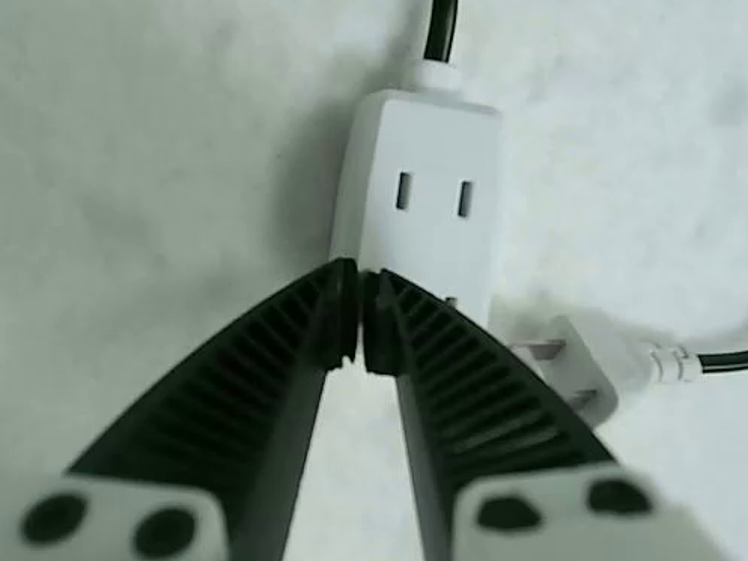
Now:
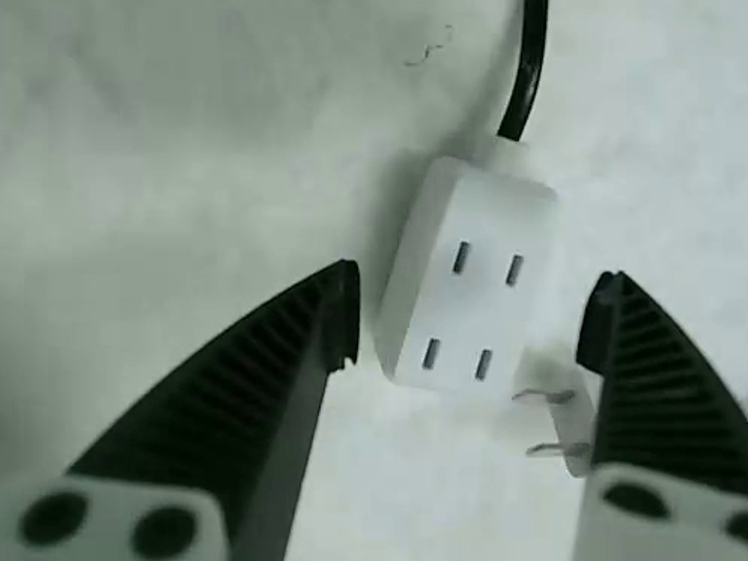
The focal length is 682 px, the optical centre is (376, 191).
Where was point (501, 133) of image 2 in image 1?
[428, 56]
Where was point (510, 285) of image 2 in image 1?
[463, 216]
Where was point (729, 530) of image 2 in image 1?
on the gripper
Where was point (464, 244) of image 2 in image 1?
[404, 175]
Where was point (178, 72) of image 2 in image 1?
[45, 30]
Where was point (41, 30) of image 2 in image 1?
out of view
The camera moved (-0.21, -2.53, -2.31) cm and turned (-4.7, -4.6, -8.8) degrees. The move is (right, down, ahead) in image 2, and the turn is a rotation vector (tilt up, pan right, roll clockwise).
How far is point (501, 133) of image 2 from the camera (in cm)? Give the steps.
In image 1: (428, 56)
Lens distortion: small
Without the rotation = (428, 56) rotated by (4.7, 4.6, 8.8) degrees = (510, 9)
Shift in y = 9 − 133 = -124 px
Pixels from centre = 9 − 191 = -182 px
Depth = (focal length × move down − pixels from centre × move ahead) / shift = (682 × (-2.53) − (-182) × (-2.31)) / (-124) = (-1725.46 − 420.42) / (-124) = -2145.88 / (-124) = 17.3 cm
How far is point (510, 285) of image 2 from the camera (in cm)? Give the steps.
In image 1: (463, 216)
Lens distortion: small
Without the rotation = (463, 216) rotated by (4.7, 4.6, 8.8) degrees = (518, 178)
Shift in y = 178 − 285 = -107 px
Pixels from centre = 178 − 191 = -13 px
Depth = (focal length × move down − pixels from centre × move ahead) / shift = (682 × (-2.53) − (-13) × (-2.31)) / (-107) = (-1725.46 − 30.03) / (-107) = -1755.49 / (-107) = 16.4 cm
